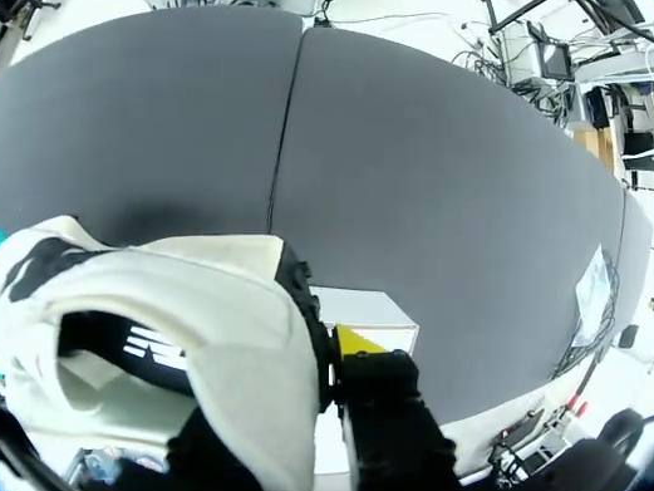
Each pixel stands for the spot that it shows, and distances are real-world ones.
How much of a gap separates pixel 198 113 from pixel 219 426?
336 millimetres

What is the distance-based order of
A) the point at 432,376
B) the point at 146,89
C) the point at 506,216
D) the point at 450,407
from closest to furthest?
the point at 146,89, the point at 506,216, the point at 432,376, the point at 450,407

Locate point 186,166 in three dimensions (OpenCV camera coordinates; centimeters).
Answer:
(-17.4, -9.8, 28.6)

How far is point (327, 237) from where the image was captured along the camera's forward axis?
1.082ft

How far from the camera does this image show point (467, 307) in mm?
388

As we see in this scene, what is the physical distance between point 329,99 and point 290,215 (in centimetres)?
15.5

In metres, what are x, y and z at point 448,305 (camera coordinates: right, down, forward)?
(0.193, 0.096, 0.380)

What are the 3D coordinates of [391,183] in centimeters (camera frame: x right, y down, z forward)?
(8.3, -7.9, 32.9)

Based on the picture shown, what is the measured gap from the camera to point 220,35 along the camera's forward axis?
254 millimetres

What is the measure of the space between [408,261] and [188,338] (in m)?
0.329

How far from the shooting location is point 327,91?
0.294 metres

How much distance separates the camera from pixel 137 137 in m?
0.265

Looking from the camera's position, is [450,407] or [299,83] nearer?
[299,83]

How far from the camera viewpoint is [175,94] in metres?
0.263

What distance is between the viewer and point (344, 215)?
0.328 meters

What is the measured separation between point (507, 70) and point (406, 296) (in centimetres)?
152.1

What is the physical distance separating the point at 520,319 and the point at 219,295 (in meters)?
0.574

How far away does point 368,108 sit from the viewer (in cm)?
30.6

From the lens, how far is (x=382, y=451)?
0.165 feet

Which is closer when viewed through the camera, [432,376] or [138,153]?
[138,153]

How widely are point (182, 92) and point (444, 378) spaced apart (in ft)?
2.050

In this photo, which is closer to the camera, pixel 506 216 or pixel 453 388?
pixel 506 216

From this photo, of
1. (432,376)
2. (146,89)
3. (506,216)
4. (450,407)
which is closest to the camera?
(146,89)
